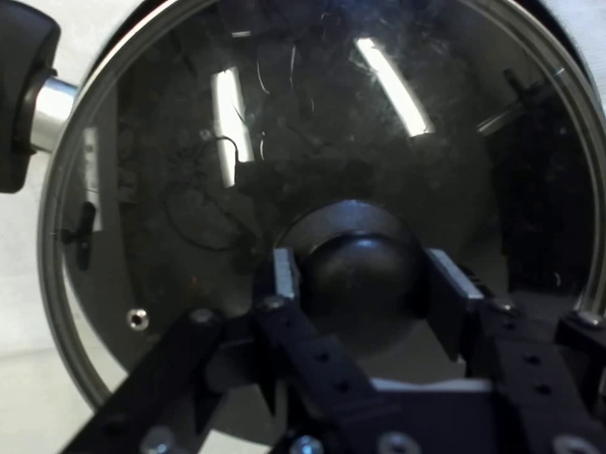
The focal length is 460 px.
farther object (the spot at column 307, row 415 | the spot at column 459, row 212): the spot at column 459, row 212
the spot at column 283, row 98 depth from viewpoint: 19.2 centimetres
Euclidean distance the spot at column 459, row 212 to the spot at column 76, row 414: 33.7 centimetres
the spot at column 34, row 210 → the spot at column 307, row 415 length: 29.8 centimetres
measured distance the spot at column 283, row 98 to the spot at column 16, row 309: 27.9 centimetres
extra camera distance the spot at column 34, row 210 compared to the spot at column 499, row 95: 11.3 centimetres
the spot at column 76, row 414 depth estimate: 36.5 centimetres
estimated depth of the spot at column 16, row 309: 33.6 centimetres
